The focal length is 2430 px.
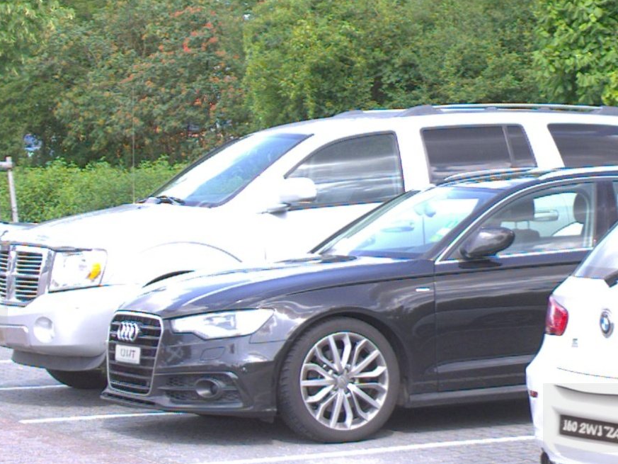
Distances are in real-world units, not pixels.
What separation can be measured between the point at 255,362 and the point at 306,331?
321mm

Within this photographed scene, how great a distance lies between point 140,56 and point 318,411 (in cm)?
2750

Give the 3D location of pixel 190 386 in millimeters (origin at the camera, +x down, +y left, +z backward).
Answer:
(827, 639, -13134)

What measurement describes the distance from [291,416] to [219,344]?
0.55m

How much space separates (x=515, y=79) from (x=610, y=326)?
2179cm

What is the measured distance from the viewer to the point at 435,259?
1340 cm

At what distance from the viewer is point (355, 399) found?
12985mm

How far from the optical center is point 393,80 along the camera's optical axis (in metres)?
32.2

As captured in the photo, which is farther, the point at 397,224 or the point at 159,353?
the point at 397,224

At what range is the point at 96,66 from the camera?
41.3m

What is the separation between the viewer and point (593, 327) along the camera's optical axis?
30.8 ft

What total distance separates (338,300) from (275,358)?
485 millimetres

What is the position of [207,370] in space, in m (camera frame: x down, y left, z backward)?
(0.73, 0.54, -12.90)

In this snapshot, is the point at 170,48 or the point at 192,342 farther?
the point at 170,48

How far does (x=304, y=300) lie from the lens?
13000mm

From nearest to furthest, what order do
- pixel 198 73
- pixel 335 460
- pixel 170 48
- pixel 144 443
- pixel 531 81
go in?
pixel 335 460, pixel 144 443, pixel 531 81, pixel 198 73, pixel 170 48

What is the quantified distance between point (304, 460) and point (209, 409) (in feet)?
1.96

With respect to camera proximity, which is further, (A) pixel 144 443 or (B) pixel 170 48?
(B) pixel 170 48

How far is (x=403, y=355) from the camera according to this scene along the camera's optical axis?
43.1 ft

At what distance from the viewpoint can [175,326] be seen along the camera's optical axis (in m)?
13.4

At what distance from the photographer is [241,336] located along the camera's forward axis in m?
13.0

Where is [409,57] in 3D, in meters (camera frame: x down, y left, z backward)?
(-2.31, -1.33, -32.21)

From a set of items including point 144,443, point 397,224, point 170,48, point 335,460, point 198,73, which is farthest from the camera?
point 170,48
